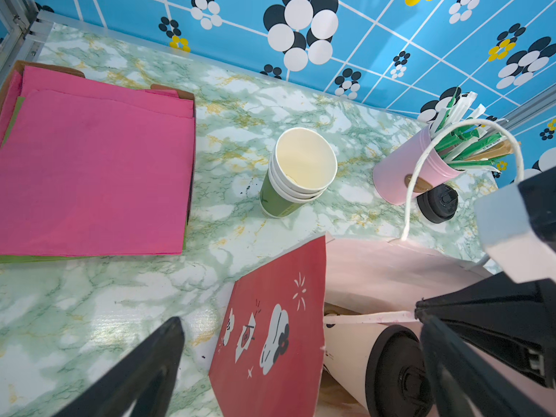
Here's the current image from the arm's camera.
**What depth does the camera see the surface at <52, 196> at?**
11.4 inches

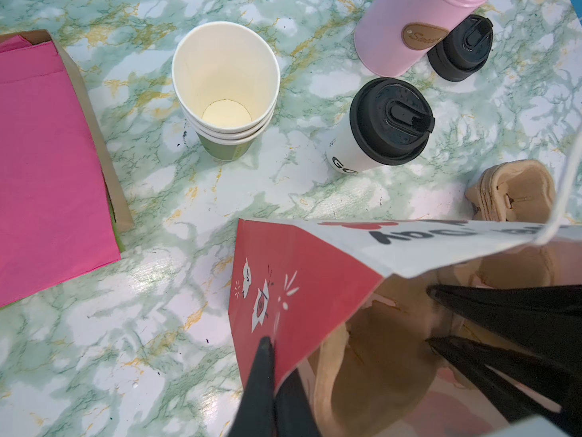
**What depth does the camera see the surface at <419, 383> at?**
7.2 inches

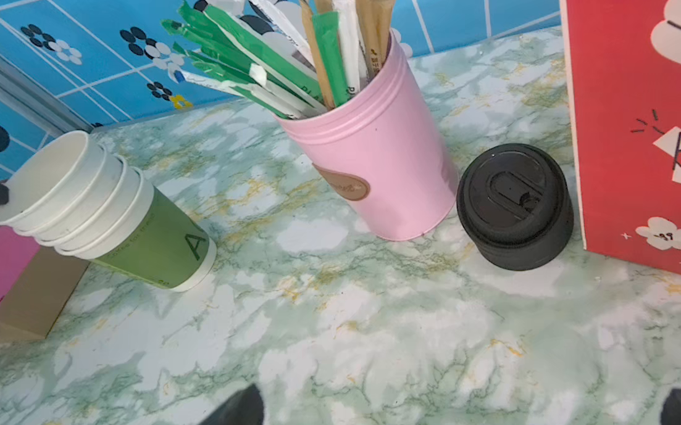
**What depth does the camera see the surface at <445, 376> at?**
11.8 inches

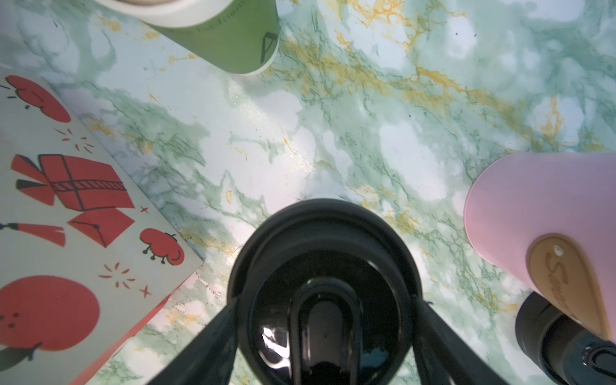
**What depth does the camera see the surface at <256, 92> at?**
7.5 inches

